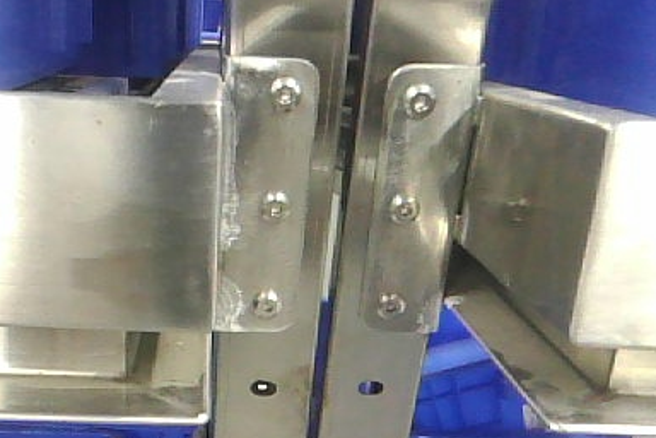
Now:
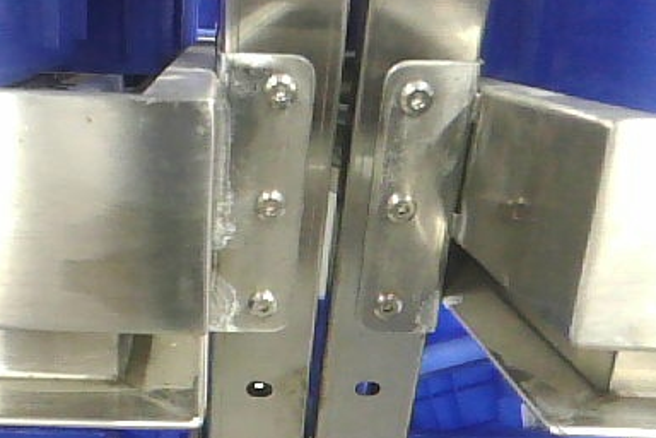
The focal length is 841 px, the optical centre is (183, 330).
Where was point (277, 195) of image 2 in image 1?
[282, 197]
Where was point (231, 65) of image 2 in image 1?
[237, 69]
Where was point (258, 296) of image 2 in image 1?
[263, 296]
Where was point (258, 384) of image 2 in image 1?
[262, 383]
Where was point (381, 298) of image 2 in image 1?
[384, 298]
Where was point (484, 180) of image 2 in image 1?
[485, 182]
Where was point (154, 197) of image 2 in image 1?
[162, 198]
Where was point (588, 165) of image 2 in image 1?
[587, 167]
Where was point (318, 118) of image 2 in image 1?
[322, 121]
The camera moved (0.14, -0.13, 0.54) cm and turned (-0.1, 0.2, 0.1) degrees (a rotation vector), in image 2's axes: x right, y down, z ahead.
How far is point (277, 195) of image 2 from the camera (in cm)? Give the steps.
Same point in image 1: (282, 197)
Lens distortion: small
Corrected for the turn = (282, 197) rotated by (0.1, -0.2, -0.1) degrees = (279, 195)
Shift in x = 279 - 277 = 2 px, too small to triangulate
Depth ~ 35.4 cm
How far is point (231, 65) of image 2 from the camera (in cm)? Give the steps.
Same point in image 1: (237, 69)
Lens distortion: small
Corrected for the turn = (237, 69) rotated by (0.1, -0.2, -0.1) degrees = (234, 67)
Shift in x = 234 - 231 = 3 px, too small to triangulate
Depth ~ 33.4 cm
